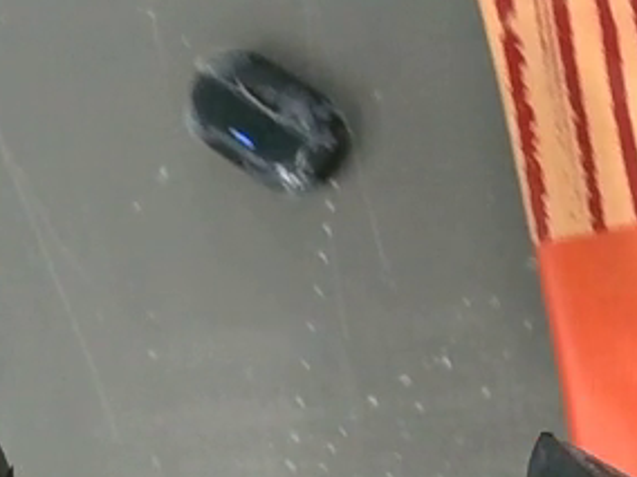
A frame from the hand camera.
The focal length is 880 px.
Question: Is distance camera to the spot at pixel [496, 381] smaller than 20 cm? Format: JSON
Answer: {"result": false}

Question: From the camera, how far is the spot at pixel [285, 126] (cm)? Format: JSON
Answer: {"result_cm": 32.4}

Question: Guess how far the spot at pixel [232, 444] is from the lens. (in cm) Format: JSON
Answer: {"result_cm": 36.2}

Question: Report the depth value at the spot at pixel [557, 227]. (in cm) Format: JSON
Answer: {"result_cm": 29.5}

